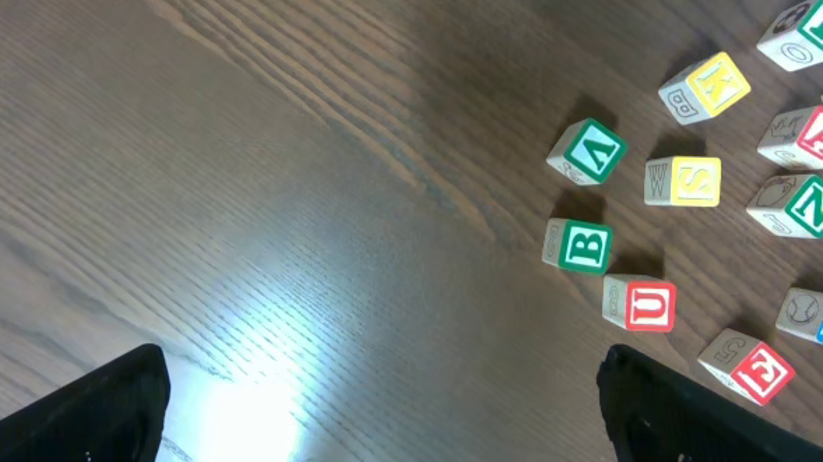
hand-frame displacement to the yellow block @ (718, 84) - 21 cm right, then 2 cm up, then 21 cm forward.
